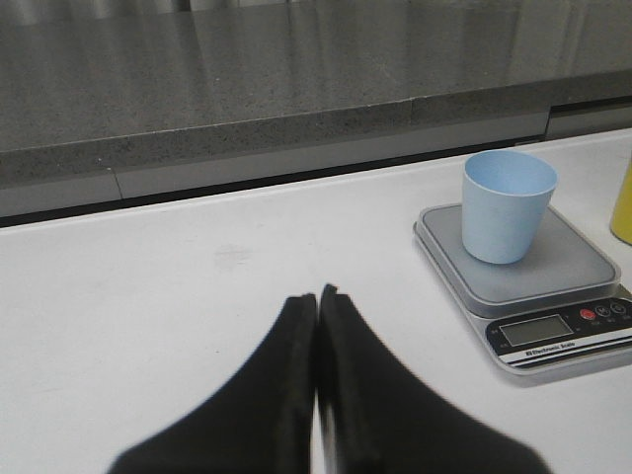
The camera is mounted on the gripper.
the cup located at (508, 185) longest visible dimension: 102 mm.
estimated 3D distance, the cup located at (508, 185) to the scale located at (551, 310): 117 mm.
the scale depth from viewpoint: 416 mm.
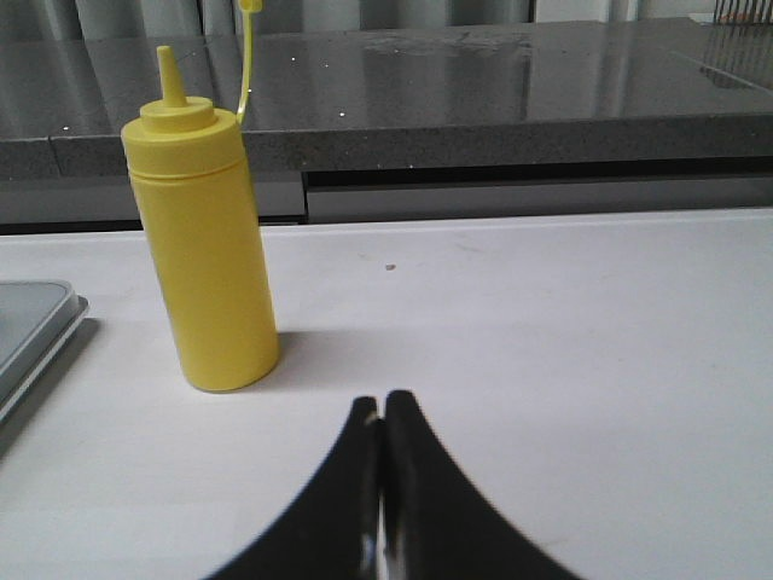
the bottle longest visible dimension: 199 mm.
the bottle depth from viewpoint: 304 mm.
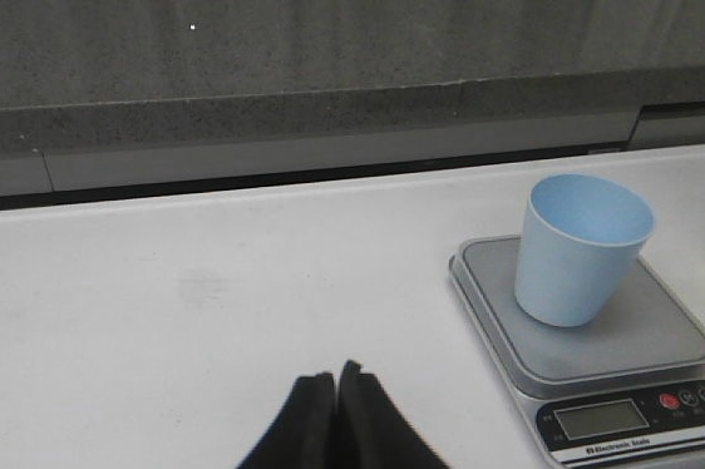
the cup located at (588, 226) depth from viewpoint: 421 mm.
